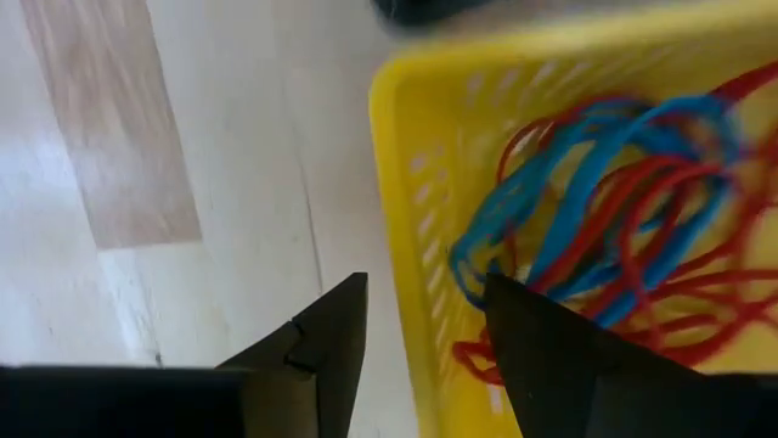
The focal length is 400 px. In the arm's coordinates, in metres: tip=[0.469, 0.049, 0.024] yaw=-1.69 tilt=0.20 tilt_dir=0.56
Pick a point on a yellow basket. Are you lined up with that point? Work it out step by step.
Yellow basket: at (413, 243)
Going straight down, the gripper lands at: (429, 288)
Gap right in the picture ≈ -0.003 m
Gap up in the picture ≈ 0.019 m
Picture right, in the arm's axes = (cos(yaw), sin(yaw)) = (cos(-1.69), sin(-1.69)) = (-0.119, -0.993)
Picture up, in the arm's axes = (-sin(yaw), cos(yaw)) = (0.993, -0.119)
Move = gap right · picture right + gap up · picture up = -0.003 · (-0.119, -0.993) + 0.019 · (0.993, -0.119) = (0.019, 0.001) m
New position = tip + move = (0.469, 0.049) + (0.019, 0.001) = (0.488, 0.050) m
Distance to move = √(0.019² + 0.001²) = 0.019 m
Lined up (within 0.02 m)? 0.019 < 0.02, so yes
